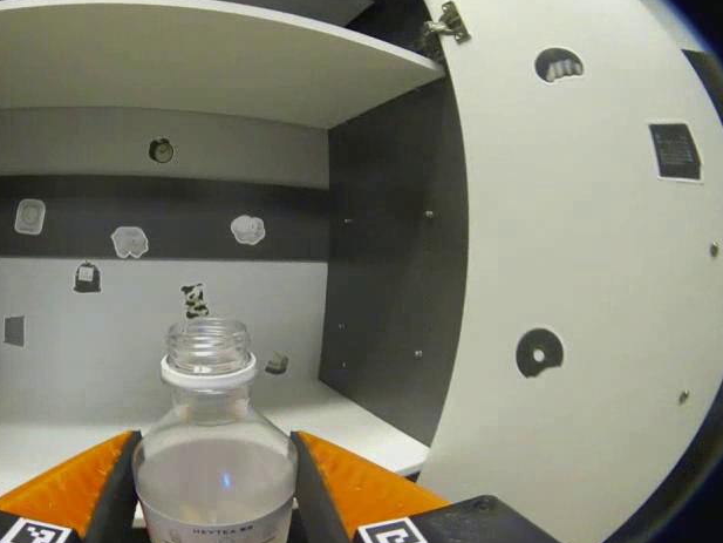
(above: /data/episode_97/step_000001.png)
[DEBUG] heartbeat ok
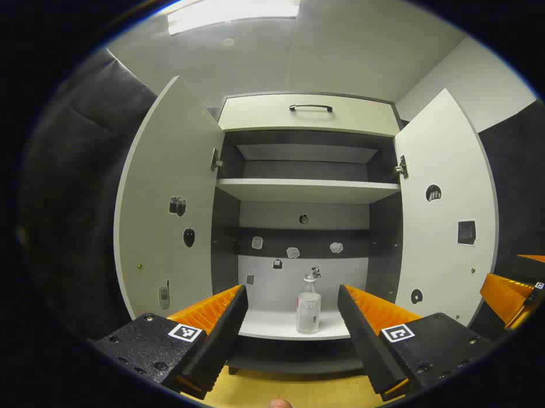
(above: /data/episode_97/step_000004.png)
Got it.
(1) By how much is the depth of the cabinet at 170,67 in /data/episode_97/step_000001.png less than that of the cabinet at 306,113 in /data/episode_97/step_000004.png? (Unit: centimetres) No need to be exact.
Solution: 14 centimeters
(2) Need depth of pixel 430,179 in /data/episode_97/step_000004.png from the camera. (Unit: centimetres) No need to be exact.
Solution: 26 centimeters
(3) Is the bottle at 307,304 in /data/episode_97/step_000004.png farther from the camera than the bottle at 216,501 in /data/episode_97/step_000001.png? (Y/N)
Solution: Y
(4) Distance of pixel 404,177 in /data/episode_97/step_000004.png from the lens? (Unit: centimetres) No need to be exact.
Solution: 36 centimeters
